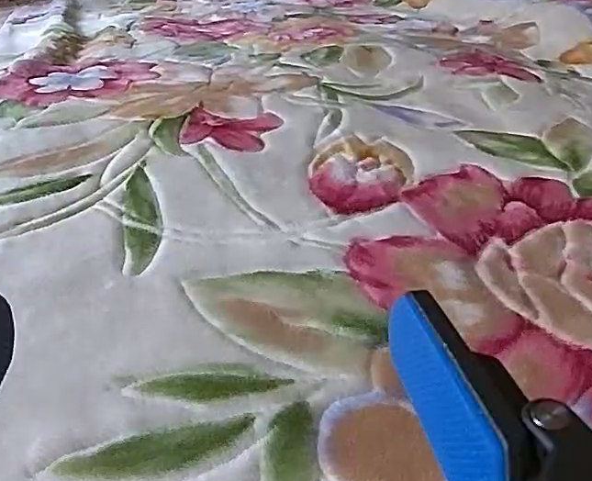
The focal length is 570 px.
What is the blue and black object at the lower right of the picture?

It is one of your gripper's fingers, with a blue pad on it.

What's the range from the camera to the floral blanket at (215, 133)?

The camera depth at the floral blanket at (215, 133) is 465mm.

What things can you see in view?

You can see a floral blanket, a blue and black gripper finger, and part of a dark object at the left edge.

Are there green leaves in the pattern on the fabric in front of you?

Yes, the fabric's pattern includes green leaves.

